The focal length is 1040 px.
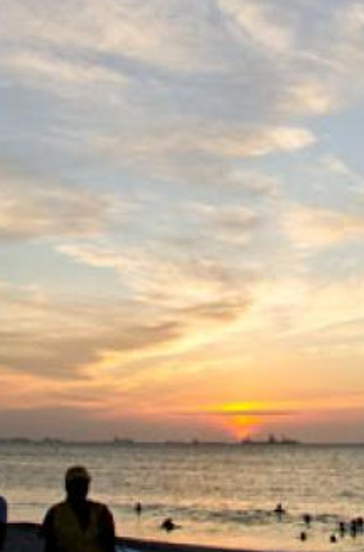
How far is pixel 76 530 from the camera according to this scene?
9.74 metres

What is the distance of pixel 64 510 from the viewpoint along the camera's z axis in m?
9.79

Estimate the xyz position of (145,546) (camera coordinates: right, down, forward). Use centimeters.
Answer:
(-110, 849, 3404)

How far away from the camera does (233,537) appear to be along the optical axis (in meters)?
47.8

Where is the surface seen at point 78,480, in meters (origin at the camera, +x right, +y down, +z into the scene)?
(-0.93, 1.83, 9.70)

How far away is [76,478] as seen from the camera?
31.8 feet

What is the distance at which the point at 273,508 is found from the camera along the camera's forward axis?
70542 mm

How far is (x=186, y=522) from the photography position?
55.9 m

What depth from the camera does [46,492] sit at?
82.6 metres

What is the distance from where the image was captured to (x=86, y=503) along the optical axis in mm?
9801

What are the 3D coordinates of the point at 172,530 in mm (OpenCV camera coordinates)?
(-367, 11641, 49320)

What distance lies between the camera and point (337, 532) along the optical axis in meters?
50.3
